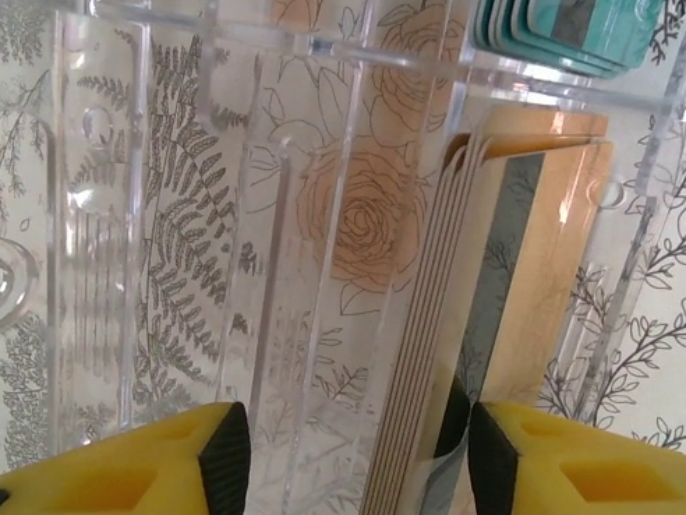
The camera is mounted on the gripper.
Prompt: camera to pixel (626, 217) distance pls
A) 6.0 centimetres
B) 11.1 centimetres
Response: B

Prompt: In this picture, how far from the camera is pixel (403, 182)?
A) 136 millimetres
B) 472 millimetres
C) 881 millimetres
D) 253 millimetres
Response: A

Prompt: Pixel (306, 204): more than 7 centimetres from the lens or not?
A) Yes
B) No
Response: A

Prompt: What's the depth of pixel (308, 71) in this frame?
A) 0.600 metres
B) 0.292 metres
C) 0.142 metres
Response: C

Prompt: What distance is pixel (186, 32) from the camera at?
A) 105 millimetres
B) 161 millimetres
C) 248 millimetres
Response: B

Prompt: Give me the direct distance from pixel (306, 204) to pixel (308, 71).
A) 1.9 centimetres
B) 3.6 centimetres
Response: B

